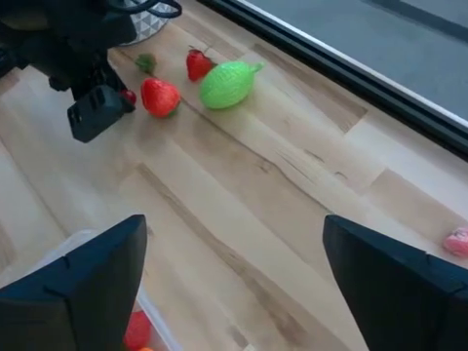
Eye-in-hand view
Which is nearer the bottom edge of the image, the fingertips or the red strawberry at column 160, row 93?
The fingertips

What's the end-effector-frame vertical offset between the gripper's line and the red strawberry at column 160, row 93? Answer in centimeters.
Up by 1.4 cm

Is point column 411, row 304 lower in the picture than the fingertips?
Yes

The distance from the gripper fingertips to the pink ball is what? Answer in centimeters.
25.8 cm

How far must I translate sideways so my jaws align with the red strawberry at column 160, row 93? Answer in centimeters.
Left by 7.5 cm

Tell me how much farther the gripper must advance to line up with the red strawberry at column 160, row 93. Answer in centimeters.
28.6 cm

